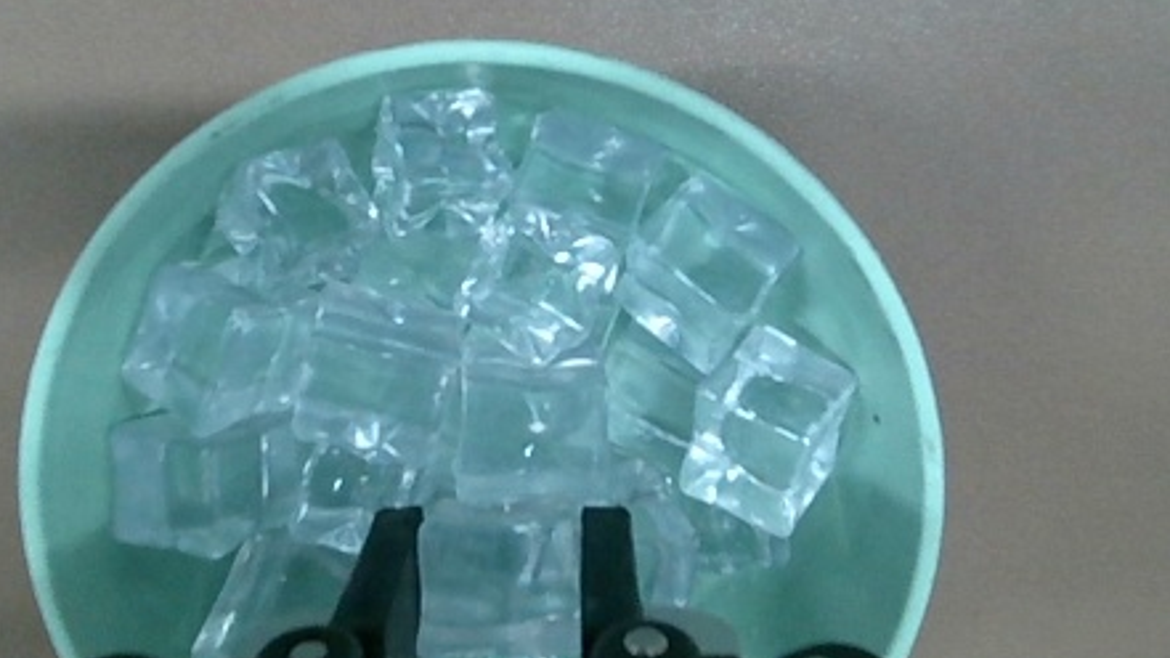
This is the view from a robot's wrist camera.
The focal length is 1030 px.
Q: What's the ice near 770,412's width?
Options: 2.4 centimetres | 5.2 centimetres
A: 2.4 centimetres
